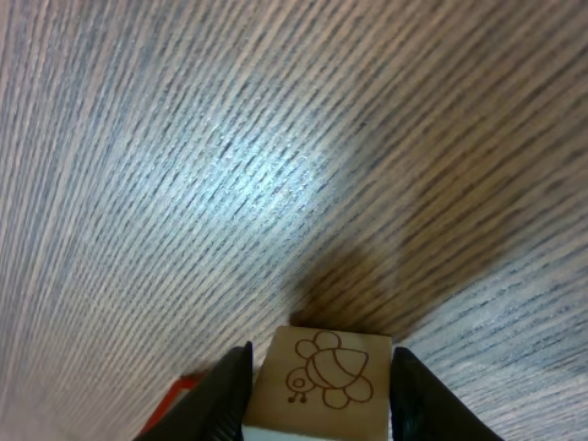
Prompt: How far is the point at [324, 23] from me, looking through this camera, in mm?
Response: 70 millimeters

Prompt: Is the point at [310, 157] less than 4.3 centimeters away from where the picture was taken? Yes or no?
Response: no

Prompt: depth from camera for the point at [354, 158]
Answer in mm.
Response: 80 millimeters

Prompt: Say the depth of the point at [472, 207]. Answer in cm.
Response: 7.7 centimeters

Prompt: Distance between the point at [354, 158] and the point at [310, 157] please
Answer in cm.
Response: 0.9 centimeters

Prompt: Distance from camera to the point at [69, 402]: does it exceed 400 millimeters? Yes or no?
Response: no

